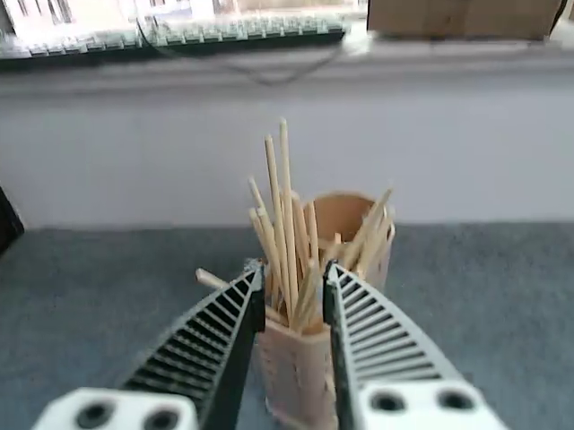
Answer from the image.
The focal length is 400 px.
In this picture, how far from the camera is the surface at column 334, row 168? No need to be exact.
roughly 0.58 m
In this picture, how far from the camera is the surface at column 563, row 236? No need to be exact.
roughly 0.53 m
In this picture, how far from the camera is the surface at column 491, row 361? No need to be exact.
roughly 0.40 m
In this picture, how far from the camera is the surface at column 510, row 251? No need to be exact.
roughly 0.52 m
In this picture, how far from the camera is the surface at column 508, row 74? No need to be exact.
roughly 0.48 m
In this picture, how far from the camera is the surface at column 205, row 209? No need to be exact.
roughly 0.63 m
